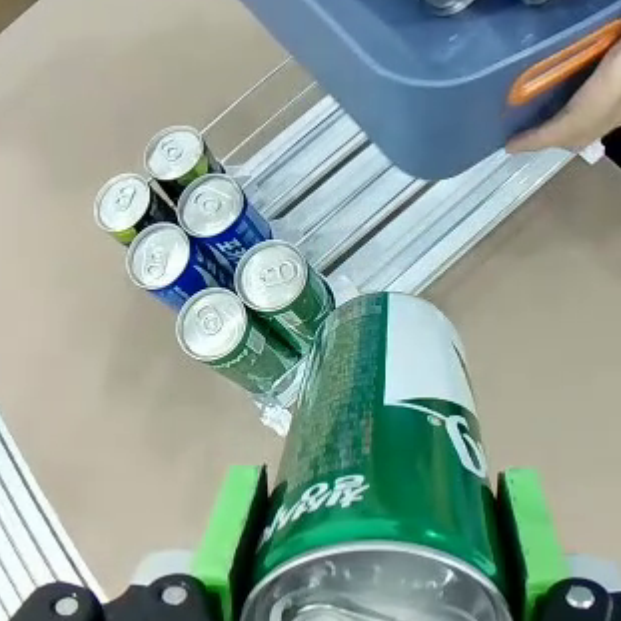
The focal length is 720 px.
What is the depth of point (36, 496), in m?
0.761
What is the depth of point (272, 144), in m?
0.677
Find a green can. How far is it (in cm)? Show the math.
Pixel: (216, 328)
Edges: (209, 367), (256, 320)
Size in the image = √((256 - 209)² + (367 - 320)²) = 66 px
True size ≈ 4.5 cm
Depth = focal length × true size / size in the image = 720 × 4.5 / 66 = 49.1 cm
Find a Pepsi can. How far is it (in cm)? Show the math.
Pixel: (166, 264)
Edges: (154, 294), (194, 247)
Size in the image = √((194 - 154)² + (294 - 247)²) = 62 px
True size ≈ 4.4 cm
Depth = focal length × true size / size in the image = 720 × 4.4 / 62 = 51.1 cm
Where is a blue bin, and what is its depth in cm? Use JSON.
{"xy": [438, 88], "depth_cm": 32.8}
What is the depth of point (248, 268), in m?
0.492
